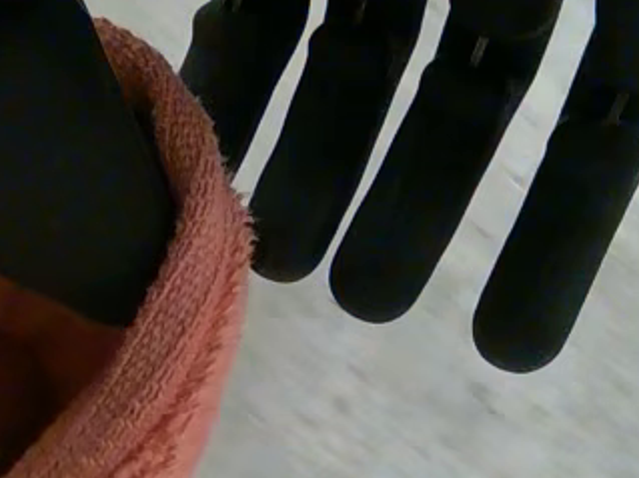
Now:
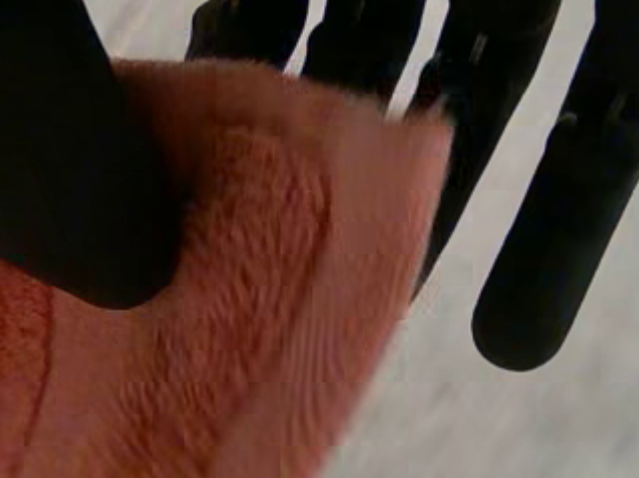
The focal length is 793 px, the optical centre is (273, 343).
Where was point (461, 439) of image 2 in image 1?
out of view
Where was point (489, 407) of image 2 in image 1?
out of view
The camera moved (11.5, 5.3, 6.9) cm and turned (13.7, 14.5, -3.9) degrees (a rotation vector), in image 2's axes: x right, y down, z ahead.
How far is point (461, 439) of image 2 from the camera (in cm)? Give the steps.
Match in image 1: out of view, so can't triangulate
Depth ~ 52.6 cm
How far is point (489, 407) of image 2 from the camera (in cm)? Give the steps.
Match in image 1: out of view, so can't triangulate
Depth ~ 53.4 cm
